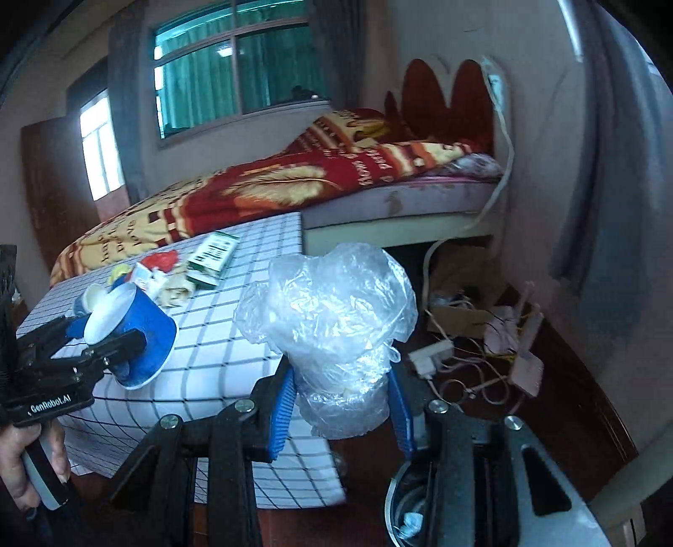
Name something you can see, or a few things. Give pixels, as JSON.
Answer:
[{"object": "plastic bag", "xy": [337, 320]}]

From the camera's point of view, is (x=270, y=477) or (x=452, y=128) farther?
(x=452, y=128)

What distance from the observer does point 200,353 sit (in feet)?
0.83

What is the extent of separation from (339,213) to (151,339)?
63.9 cm

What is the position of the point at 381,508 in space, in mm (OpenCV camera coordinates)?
(91, 469, 404)

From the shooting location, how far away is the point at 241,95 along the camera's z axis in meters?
1.57

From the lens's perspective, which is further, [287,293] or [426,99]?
[426,99]

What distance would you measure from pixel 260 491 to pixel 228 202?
0.69m

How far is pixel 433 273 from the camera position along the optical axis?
37.86 inches

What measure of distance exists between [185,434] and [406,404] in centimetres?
7.6

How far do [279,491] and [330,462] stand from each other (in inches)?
5.57

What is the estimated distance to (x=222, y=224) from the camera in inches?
25.56

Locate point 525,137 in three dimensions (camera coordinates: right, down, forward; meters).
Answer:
(0.624, -0.514, 0.580)

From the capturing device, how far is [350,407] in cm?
9.4

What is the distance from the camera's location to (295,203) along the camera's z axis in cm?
66.4

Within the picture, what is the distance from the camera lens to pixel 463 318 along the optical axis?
75.1cm

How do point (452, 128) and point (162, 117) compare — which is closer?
point (452, 128)

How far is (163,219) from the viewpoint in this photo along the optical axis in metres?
0.63
